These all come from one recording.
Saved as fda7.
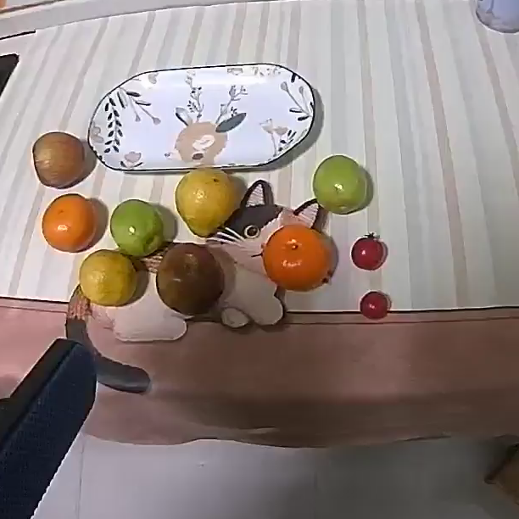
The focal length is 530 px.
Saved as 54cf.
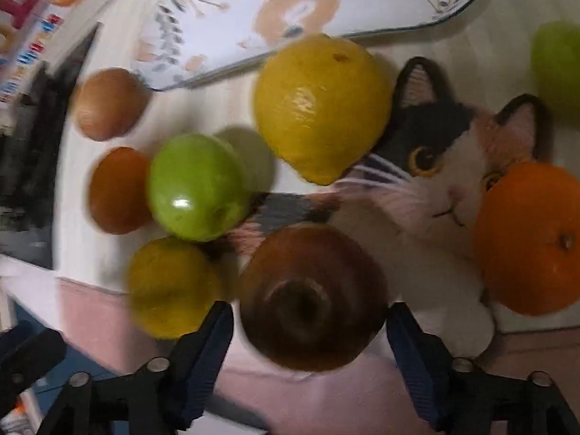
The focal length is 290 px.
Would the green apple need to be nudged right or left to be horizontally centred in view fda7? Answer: Left.
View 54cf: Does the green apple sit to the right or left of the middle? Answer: Left.
